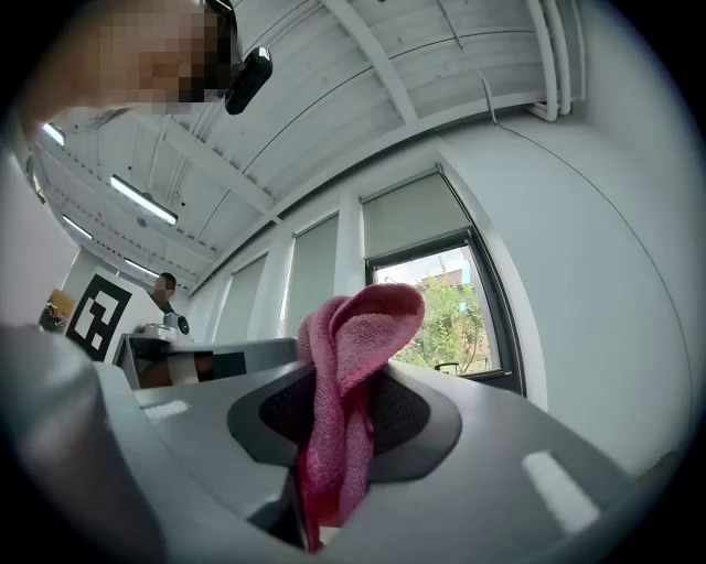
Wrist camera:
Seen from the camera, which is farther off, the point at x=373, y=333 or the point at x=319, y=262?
the point at x=319, y=262
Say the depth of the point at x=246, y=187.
152 cm
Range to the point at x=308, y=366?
8 cm
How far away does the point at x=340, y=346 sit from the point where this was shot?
9 cm
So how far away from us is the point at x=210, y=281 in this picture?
323 cm
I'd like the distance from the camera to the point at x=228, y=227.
216 cm
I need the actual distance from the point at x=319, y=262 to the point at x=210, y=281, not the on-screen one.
353 cm
